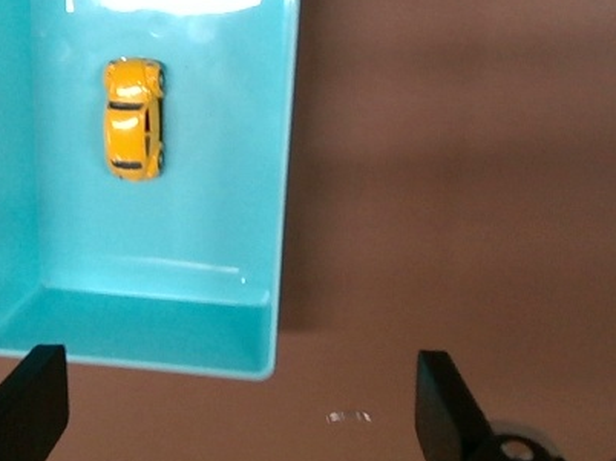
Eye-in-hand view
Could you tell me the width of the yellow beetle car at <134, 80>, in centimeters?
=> 4.5 cm.
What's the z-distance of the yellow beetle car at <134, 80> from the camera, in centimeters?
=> 48.5 cm.
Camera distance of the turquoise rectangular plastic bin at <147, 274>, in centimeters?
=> 55.7 cm.
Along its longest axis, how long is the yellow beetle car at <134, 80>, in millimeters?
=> 101 mm.
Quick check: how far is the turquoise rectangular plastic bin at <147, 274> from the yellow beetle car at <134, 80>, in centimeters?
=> 18.8 cm.
